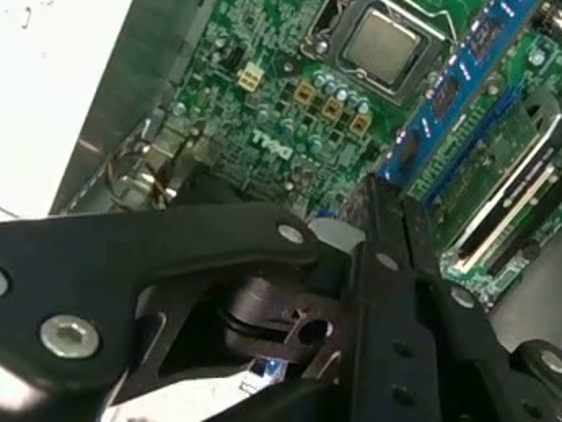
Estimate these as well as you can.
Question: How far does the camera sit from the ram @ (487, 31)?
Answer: 167 mm.

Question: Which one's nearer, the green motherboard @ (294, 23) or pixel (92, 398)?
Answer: Pixel (92, 398).

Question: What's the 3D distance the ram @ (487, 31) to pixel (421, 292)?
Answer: 77 mm.

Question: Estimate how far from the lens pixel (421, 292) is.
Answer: 131 mm.

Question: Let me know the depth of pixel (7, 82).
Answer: 245 mm.

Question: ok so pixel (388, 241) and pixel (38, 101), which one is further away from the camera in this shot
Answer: Pixel (38, 101).

